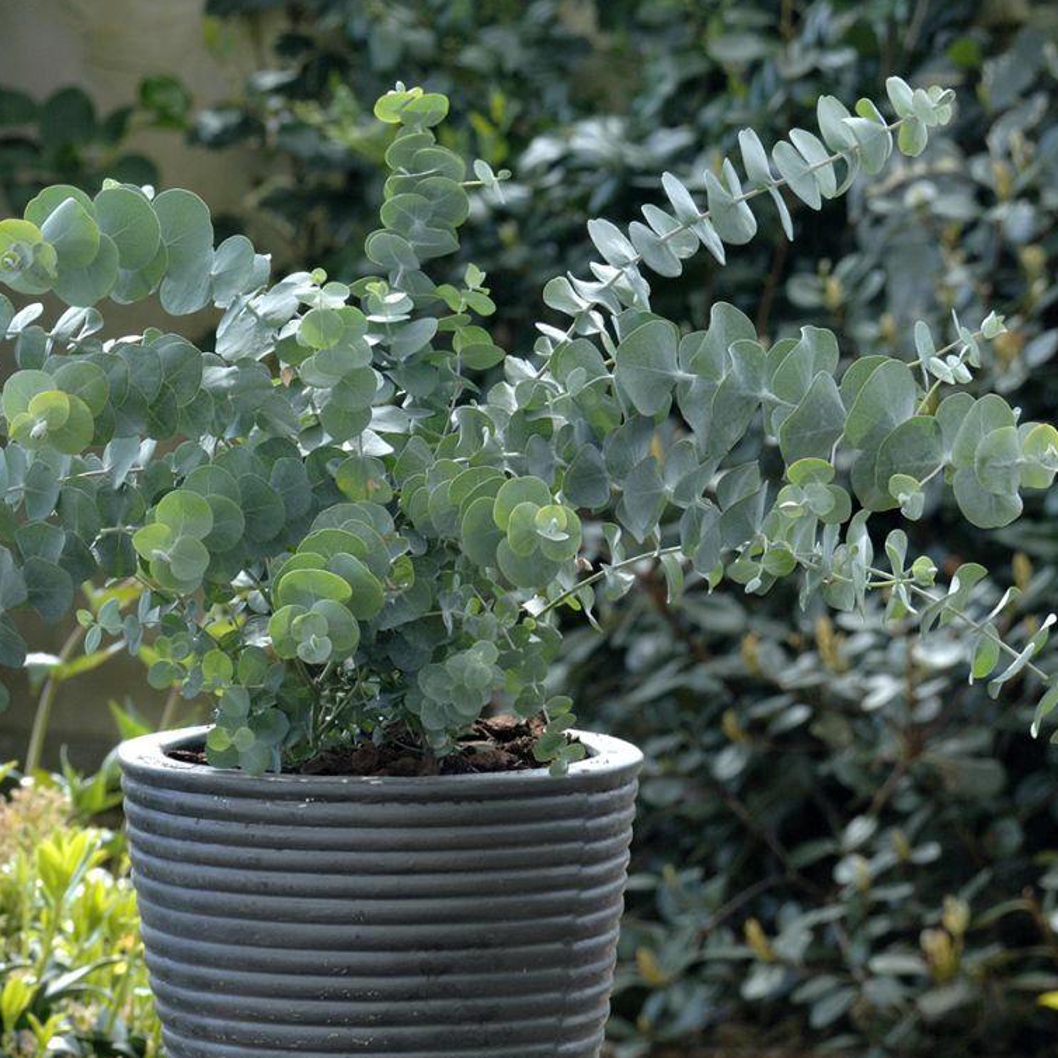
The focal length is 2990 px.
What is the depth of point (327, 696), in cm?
177.2
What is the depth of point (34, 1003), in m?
2.284
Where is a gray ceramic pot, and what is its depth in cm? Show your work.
Pixel: (379, 975)
Opposite edges: (146, 946), (608, 1002)
Size in pixels = sqrt((608 - 146)^2 + (1002 - 946)^2) = 465 px
True size ≈ 26.3 cm
Depth = focal length * true size / size in pixels = 2990 * 26.3 / 465 = 169.1 cm
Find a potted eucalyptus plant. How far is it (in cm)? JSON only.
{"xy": [392, 613], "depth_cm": 169.9}
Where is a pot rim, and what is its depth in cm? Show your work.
Pixel: (180, 737)
Opposite edges: (119, 764), (641, 764)
Size in pixels = 641 - 119 = 522 px
True size ≈ 31.1 cm
Depth = focal length * true size / size in pixels = 2990 * 31.1 / 522 = 178.1 cm
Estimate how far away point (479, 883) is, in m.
1.686
